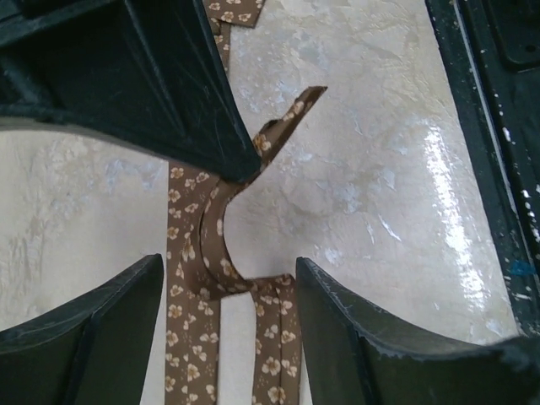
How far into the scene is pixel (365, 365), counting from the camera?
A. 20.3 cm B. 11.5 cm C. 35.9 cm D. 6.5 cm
D.
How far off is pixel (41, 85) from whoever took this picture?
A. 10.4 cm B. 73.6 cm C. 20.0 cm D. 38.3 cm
A.
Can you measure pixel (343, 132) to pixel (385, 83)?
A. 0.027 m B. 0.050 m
B.
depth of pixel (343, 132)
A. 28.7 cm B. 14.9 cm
A.
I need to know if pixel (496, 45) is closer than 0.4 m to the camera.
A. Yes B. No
A.
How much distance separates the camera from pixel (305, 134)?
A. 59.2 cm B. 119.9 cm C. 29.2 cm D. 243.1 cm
C.
